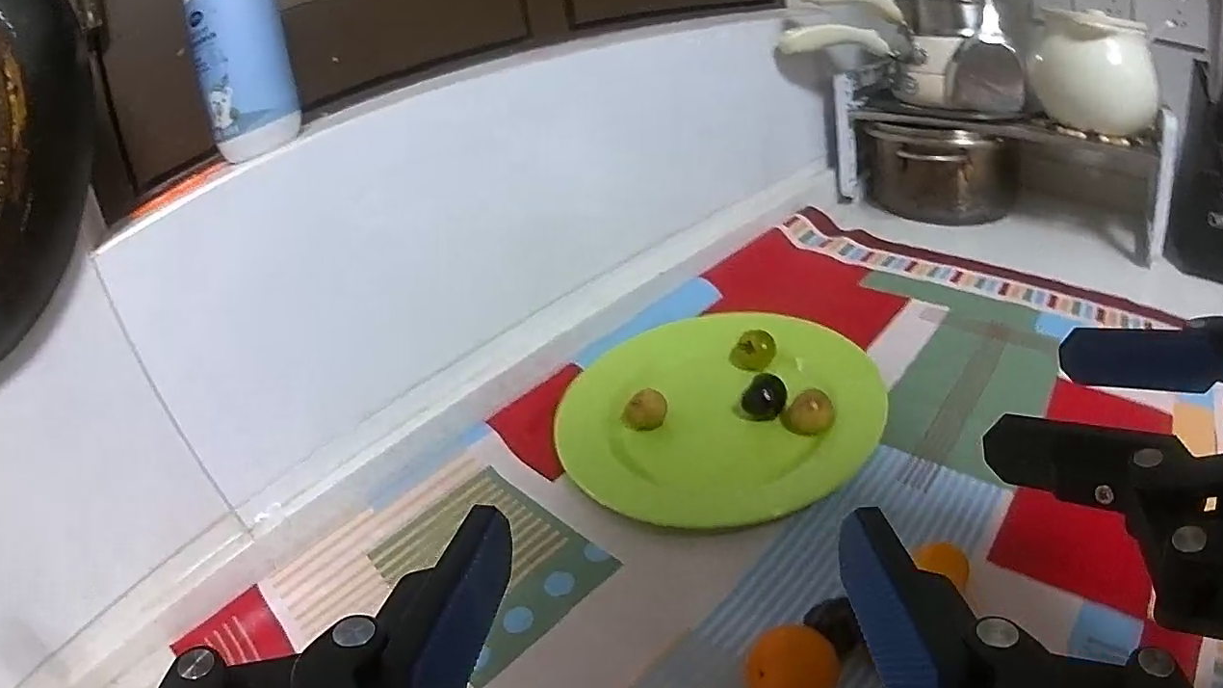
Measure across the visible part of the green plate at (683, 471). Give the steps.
Physical size ≈ 21.7 cm
Opposite edges: (556, 451), (888, 391)
Apparent size = √((888 - 556)² + (451 - 391)²) = 337 px
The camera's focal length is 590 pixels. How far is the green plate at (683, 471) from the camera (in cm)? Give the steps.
Depth = focal length × physical size / apparent size = 590 × 21.7 / 337 = 38.0 cm
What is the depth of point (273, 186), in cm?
27.1
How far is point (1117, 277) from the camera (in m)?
0.472
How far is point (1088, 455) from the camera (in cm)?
10.7
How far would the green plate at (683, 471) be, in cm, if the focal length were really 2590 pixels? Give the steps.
Depth = focal length × physical size / apparent size = 2590 × 21.7 / 337 = 166.8 cm
